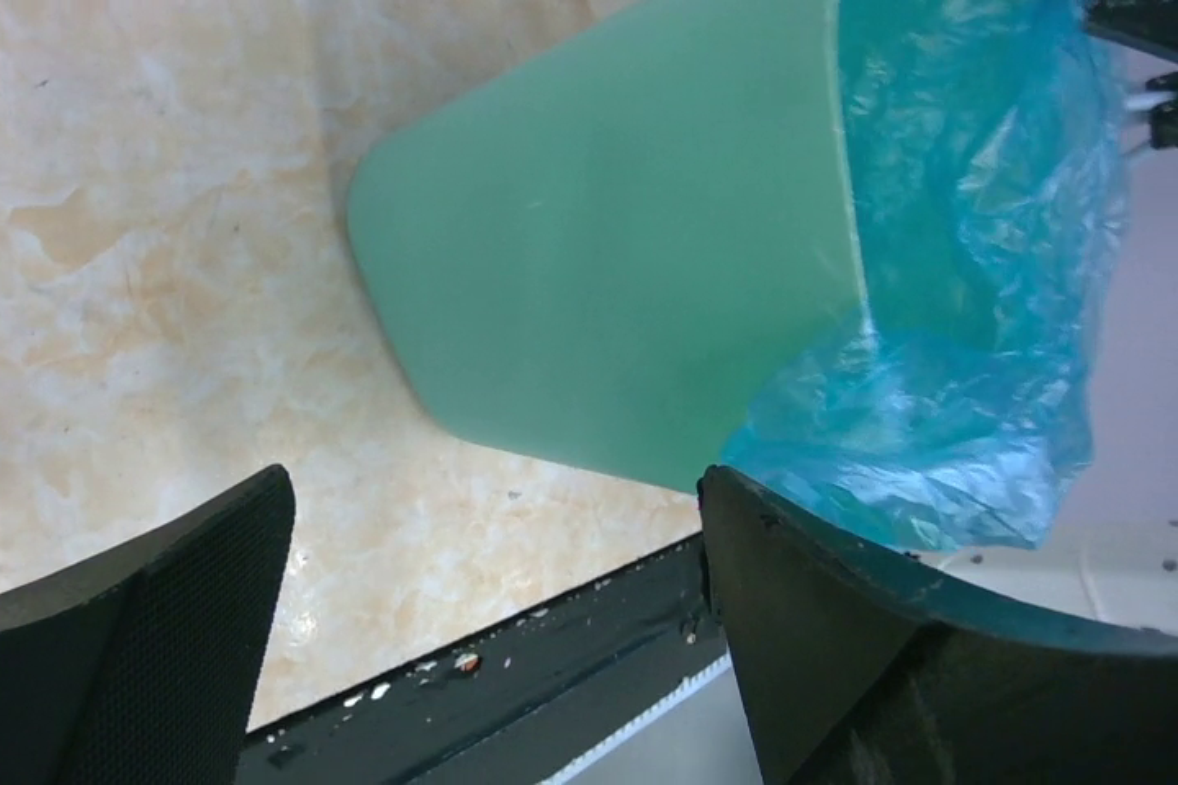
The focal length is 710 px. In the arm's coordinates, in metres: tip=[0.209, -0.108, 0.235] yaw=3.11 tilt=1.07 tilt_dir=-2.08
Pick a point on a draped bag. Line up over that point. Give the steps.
Draped bag: pixel (972, 293)
Where the gripper would land: (180, 443)
Error right in the picture: about 0.199 m
Error up in the picture: about 0.059 m
Picture right, in the arm's axes = (cos(yaw), sin(yaw)) = (cos(3.11), sin(3.11)) = (-1.000, 0.032)
Picture up, in the arm's axes = (-sin(yaw), cos(yaw)) = (-0.032, -1.000)
Move = error right * picture right + error up * picture up = 0.199 * (-1.000, 0.032) + 0.059 * (-0.032, -1.000) = (-0.201, -0.053) m
Target = tip + move = (0.209, -0.108) + (-0.201, -0.053) = (0.008, -0.161) m
Length of the move = sqrt((-0.201)^2 + (-0.053)^2) = 0.208 m
Already lined up (within 0.02 m)? 0.208 >= 0.02, so no
